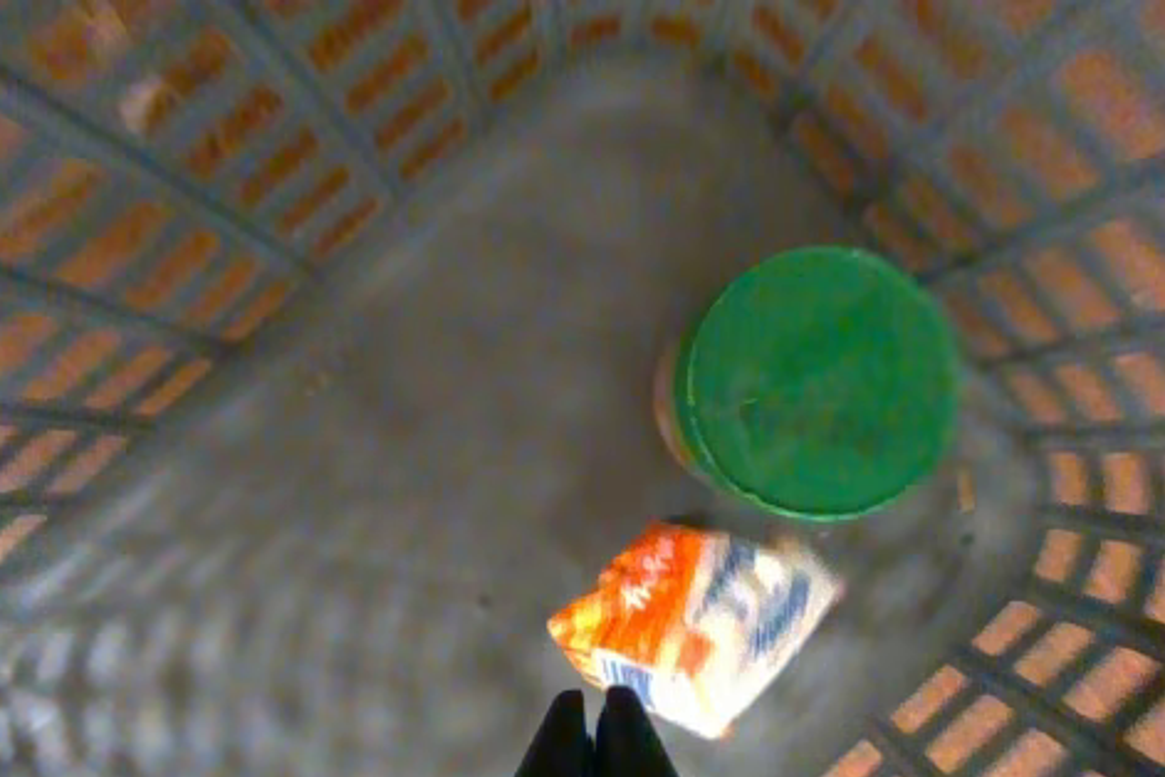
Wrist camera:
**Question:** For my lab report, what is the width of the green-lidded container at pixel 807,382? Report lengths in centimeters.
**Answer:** approx. 6.1 cm

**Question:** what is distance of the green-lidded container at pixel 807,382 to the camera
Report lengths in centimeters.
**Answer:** approx. 18.7 cm

